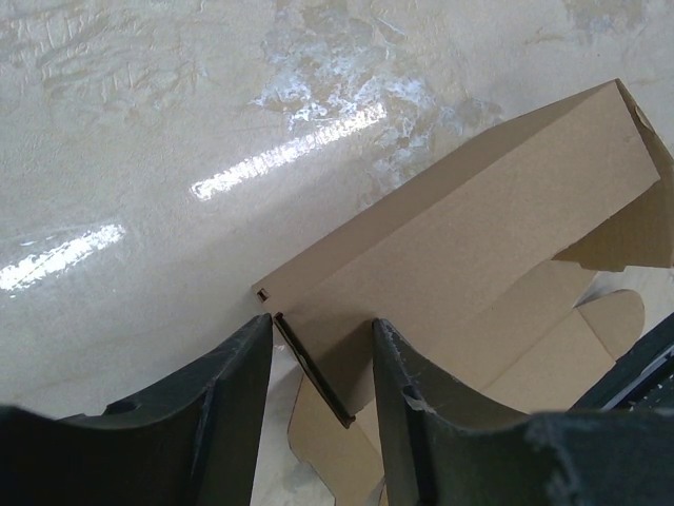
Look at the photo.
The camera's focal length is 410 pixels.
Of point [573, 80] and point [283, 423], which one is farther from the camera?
point [573, 80]
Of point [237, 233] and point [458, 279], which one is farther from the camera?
point [237, 233]
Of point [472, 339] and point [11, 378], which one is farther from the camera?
point [472, 339]
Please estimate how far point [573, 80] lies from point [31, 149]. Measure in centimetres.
Straight line: 33.1 cm.
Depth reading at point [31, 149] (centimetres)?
Estimated at 19.2 cm.
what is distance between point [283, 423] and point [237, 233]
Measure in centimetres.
Straight line: 11.0 cm.
